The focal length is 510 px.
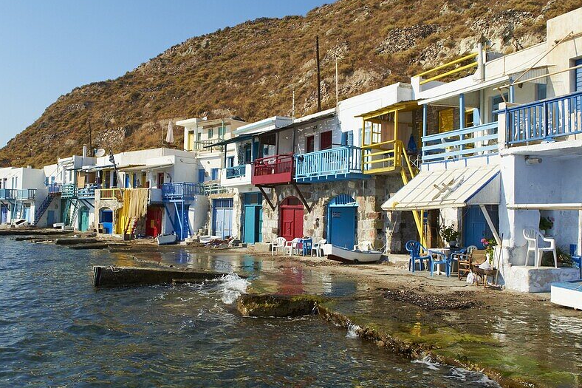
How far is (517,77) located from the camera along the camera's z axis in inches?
593

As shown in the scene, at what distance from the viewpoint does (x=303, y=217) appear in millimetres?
27850

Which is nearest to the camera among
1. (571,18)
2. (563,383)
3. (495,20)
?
(563,383)

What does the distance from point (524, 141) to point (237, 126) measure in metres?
31.2

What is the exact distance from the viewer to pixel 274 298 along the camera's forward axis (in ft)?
37.0

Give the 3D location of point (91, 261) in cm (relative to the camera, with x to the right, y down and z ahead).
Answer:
(-972, 332, 2429)

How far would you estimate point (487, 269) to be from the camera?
1331 centimetres

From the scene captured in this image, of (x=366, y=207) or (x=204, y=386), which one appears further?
(x=366, y=207)

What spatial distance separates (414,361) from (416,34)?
49.7 m

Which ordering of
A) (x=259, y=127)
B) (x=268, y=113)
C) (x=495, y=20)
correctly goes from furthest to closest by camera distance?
(x=268, y=113)
(x=495, y=20)
(x=259, y=127)

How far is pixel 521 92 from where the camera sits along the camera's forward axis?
51.7 ft

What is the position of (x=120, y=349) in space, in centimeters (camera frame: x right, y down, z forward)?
(-295, 268, 860)

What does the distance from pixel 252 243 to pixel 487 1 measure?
117 ft

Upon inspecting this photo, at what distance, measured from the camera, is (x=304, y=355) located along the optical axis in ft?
26.6

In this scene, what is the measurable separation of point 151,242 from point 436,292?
94.9ft

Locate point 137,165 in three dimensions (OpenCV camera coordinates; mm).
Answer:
(-13415, -2511, 43904)

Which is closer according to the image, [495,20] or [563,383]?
[563,383]

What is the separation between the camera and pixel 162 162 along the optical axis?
40.9m

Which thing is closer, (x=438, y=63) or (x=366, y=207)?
(x=366, y=207)

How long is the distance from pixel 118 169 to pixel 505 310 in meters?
40.7

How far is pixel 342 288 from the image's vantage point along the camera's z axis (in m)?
13.7

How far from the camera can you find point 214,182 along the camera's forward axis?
124 ft

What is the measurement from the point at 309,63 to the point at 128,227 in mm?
33248
